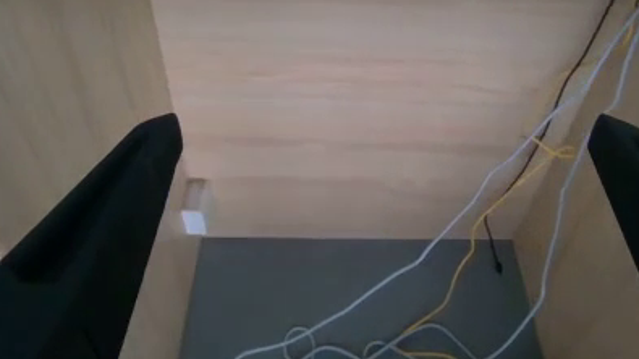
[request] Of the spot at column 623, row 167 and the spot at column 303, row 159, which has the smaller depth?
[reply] The spot at column 623, row 167
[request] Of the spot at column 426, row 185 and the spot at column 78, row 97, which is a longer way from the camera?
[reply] The spot at column 426, row 185
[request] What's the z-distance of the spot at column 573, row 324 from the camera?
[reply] 37.7 in
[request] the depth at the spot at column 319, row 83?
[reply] 34.5 in
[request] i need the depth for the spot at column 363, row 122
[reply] 37.2 in
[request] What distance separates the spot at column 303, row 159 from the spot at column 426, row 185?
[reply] 10.2 in
